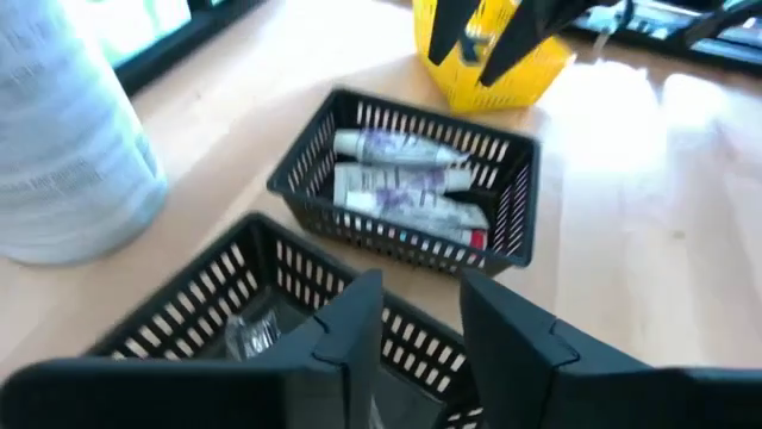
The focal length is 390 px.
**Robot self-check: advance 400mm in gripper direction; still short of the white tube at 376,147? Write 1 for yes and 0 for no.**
0

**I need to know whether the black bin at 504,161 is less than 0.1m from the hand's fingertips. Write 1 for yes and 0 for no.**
0

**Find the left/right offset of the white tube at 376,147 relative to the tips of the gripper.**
1.7cm left

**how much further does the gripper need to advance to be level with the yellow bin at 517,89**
About 28.5cm

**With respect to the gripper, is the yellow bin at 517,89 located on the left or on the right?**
Right

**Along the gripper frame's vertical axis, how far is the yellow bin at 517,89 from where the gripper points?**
4.6cm up

